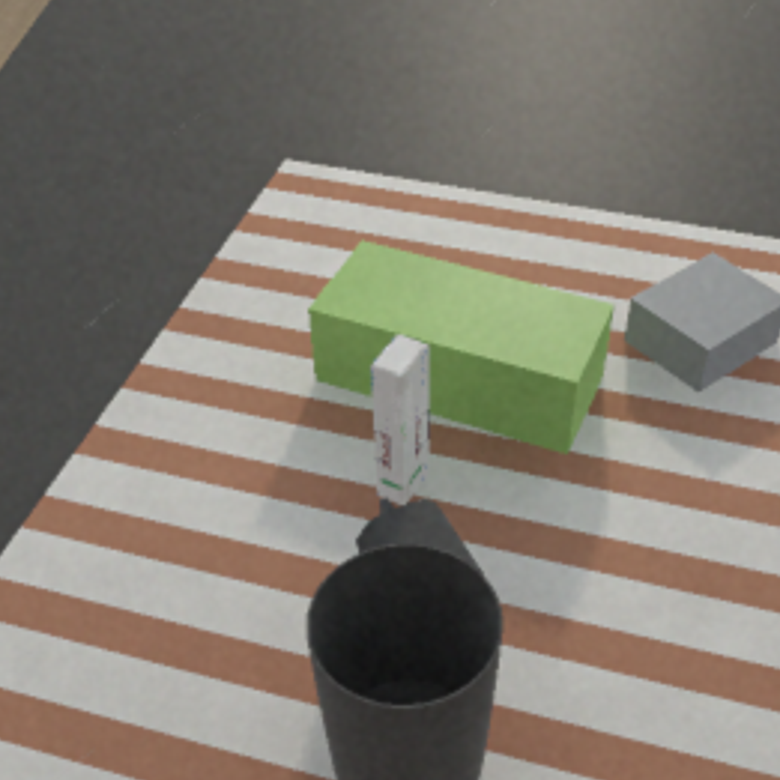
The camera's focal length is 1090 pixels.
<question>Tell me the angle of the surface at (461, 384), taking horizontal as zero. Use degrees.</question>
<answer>about 90 degrees</answer>
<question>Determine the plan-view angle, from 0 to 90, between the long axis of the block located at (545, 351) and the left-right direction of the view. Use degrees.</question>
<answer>about 24 degrees</answer>
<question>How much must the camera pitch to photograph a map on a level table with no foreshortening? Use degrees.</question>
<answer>about 47 degrees</answer>
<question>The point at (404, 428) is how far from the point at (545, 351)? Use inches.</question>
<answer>about 3 inches</answer>
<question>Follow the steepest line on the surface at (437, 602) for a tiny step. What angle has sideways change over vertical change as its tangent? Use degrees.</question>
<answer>about 2 degrees</answer>
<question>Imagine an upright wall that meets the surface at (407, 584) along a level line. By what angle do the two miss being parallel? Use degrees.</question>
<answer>about 2 degrees</answer>
